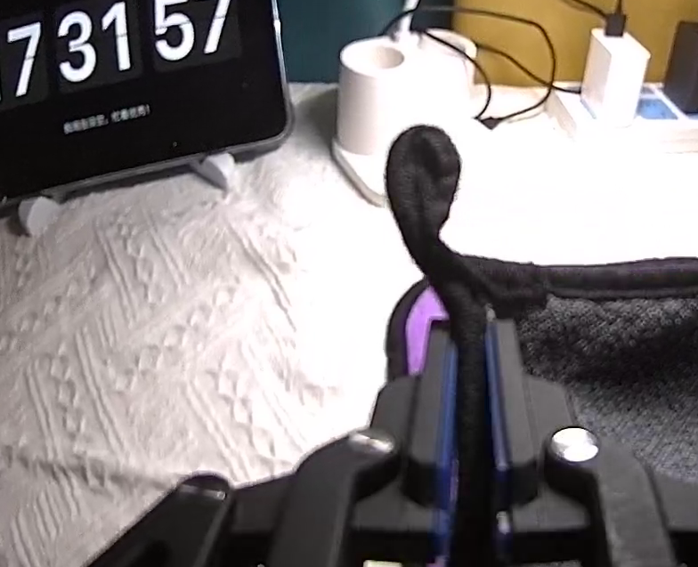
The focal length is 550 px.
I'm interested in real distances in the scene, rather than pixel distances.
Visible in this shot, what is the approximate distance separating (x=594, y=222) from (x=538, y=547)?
281 mm

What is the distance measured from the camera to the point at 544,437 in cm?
7.8

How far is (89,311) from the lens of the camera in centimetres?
28.0

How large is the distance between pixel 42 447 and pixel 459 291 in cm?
21.3

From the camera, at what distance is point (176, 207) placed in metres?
0.335

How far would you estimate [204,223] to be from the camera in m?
0.320

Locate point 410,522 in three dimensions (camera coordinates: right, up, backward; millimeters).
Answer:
(7, -34, -71)

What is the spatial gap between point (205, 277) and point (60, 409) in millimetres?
108

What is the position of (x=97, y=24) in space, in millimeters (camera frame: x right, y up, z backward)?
(-177, 161, -309)

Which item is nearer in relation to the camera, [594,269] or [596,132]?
[594,269]

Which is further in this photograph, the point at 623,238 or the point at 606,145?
the point at 606,145

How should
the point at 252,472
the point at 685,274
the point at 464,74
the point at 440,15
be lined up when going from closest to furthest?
the point at 685,274
the point at 252,472
the point at 464,74
the point at 440,15

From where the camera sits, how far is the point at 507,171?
1.138 feet

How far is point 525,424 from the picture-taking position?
8.0 cm

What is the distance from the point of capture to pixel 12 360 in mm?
255

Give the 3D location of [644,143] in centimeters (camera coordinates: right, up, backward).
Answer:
(21.5, 10.0, -34.9)

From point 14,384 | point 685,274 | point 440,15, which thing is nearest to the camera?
point 685,274

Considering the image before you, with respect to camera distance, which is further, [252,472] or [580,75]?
[580,75]

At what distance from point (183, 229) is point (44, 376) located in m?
0.120

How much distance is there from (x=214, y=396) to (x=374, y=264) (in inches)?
4.40

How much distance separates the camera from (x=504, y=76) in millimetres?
409

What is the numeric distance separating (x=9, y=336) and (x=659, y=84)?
50.7 cm

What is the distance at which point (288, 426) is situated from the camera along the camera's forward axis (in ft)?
0.758
